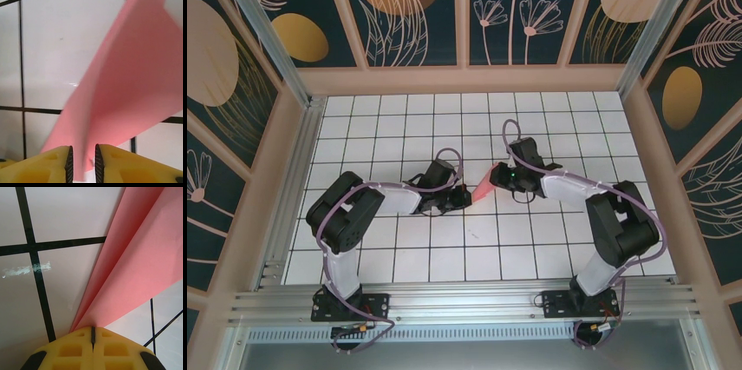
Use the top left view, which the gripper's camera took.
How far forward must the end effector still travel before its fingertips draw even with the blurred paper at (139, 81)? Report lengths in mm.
Around 52 mm.
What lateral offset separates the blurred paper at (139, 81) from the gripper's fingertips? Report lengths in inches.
1.4 in right.
